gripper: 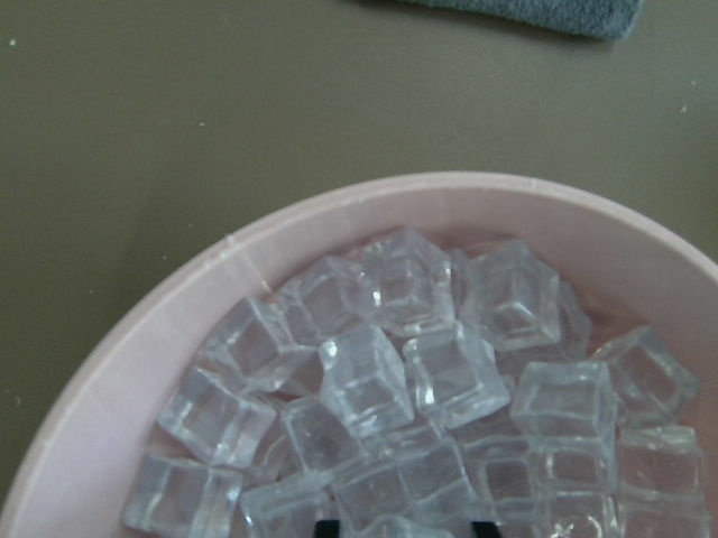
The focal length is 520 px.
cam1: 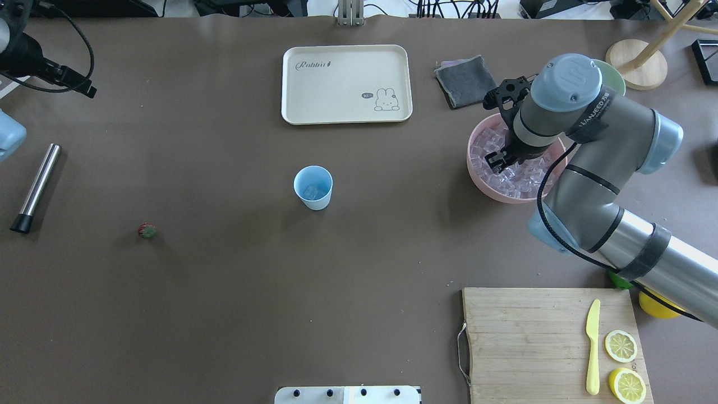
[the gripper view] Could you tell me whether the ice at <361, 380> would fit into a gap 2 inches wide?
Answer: Yes
